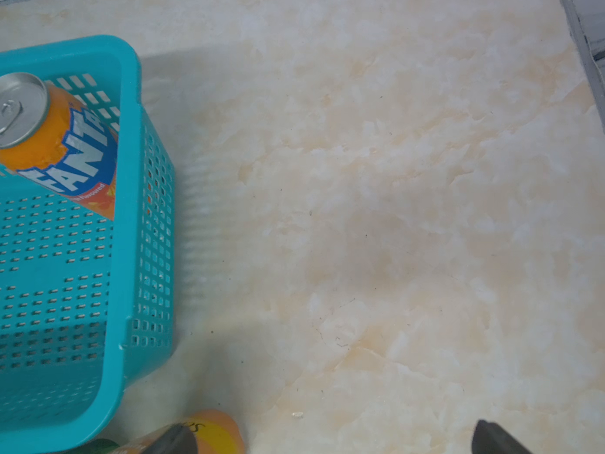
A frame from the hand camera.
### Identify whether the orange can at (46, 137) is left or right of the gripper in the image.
left

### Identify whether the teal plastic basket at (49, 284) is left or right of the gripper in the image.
left

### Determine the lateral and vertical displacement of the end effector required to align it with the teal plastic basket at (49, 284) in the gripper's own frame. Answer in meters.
Shift 0.287 m left and 0.061 m down.

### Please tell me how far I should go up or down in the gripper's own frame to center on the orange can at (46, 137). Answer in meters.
It's 0.070 m up in the gripper's frame.

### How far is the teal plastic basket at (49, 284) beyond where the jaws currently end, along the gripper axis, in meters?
Around 0.185 m forward.

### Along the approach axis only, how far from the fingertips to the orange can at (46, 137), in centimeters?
Roughly 14.1 cm ahead of the tips.

